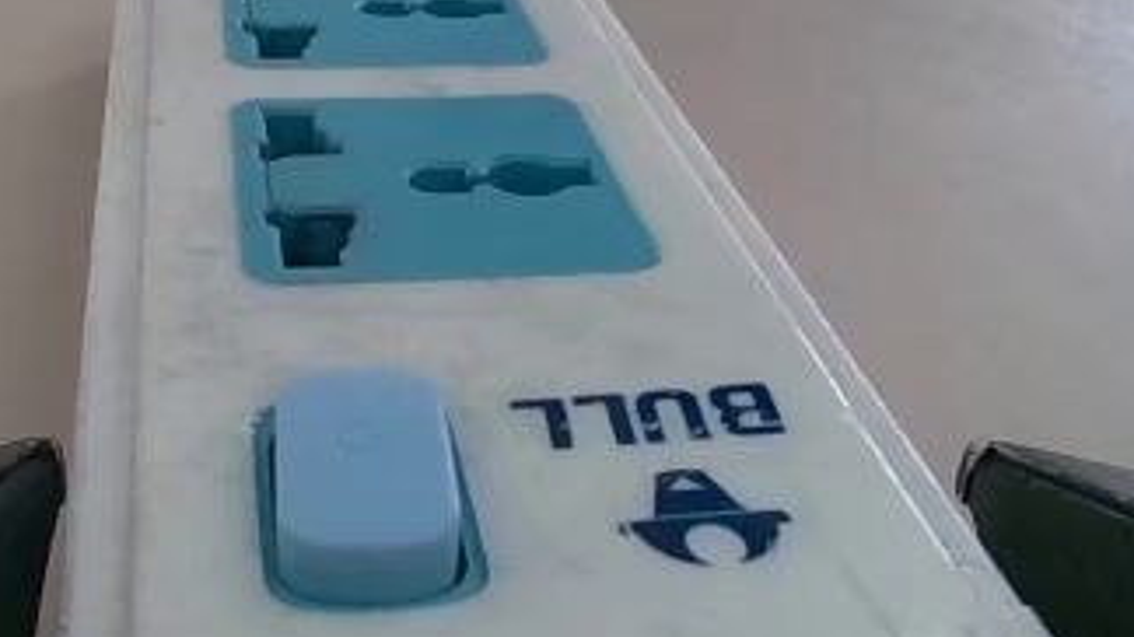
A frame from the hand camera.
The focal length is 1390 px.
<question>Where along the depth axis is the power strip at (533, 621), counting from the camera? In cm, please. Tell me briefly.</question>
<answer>Approximately 7.6 cm.</answer>
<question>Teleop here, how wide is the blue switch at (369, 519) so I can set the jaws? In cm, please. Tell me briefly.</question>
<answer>roughly 1.1 cm</answer>
